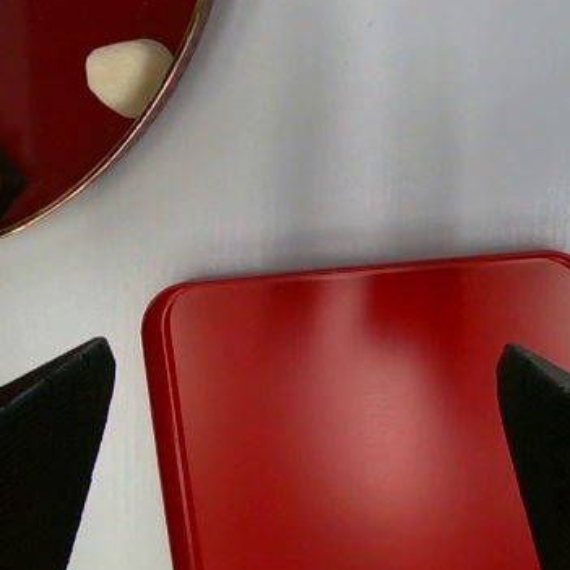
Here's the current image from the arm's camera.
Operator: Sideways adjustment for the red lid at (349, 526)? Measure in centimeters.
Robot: 1.8 centimeters right, roughly.
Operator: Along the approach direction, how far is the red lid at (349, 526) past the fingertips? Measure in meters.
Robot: Close to 0.010 meters.
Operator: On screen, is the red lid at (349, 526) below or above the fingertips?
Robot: In the picture, the red lid at (349, 526) is below the fingertips.
